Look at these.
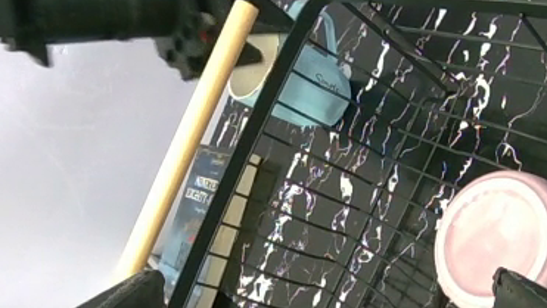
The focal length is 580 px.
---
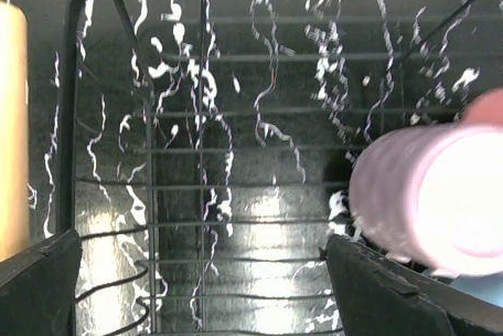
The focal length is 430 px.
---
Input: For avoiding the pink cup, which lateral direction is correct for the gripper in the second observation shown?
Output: Left.
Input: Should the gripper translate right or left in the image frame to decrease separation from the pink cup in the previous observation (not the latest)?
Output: Right.
